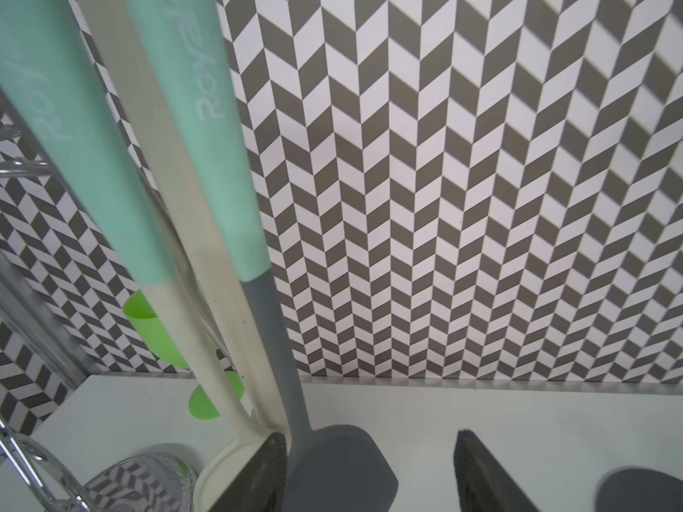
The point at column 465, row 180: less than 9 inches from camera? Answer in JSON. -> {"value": false}
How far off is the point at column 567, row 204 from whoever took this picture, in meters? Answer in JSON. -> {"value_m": 0.282}
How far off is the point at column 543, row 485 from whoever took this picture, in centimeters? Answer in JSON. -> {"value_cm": 28.3}
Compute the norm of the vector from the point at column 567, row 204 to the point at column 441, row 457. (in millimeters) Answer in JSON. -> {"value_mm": 296}
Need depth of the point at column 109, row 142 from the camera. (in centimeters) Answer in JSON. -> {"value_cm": 7.7}
